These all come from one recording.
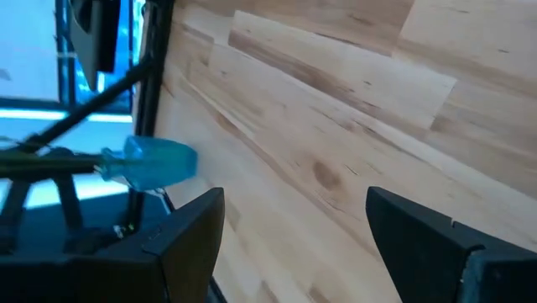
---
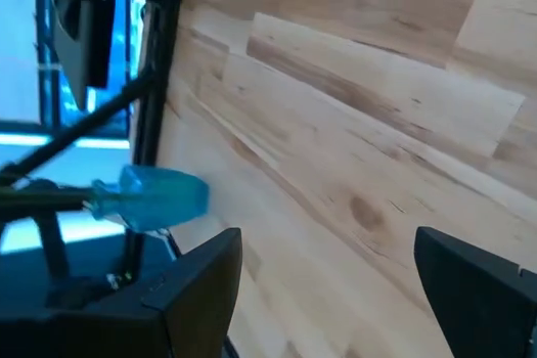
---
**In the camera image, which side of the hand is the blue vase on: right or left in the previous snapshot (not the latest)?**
Left

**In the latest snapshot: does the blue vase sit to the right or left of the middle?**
Left

